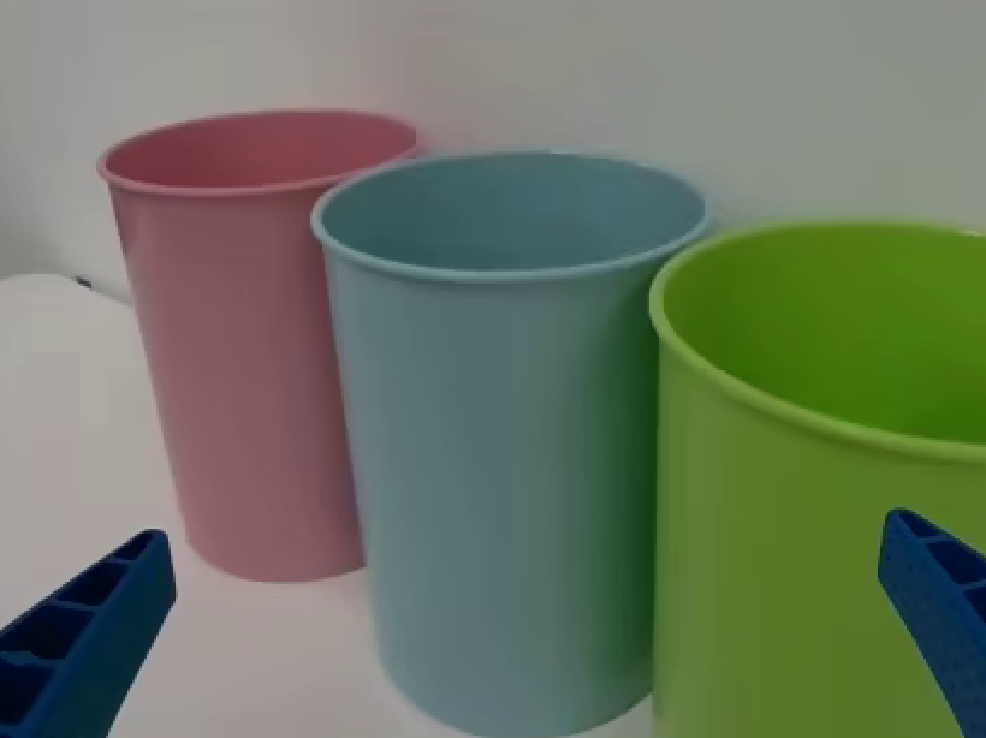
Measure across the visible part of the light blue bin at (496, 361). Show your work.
Physical size ≈ 26.2 cm
Edges: (448, 723), (517, 155)
Size in pixels = √((517 - 448)² + (723 - 155)²) = 572 px
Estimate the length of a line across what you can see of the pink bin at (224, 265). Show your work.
Physical size ≈ 26.0 cm
Edges: (258, 114), (258, 578)
Size in pixels = 578 - 114 = 464 px
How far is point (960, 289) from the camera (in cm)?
33.6
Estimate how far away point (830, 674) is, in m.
0.260
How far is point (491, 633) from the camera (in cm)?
39.5
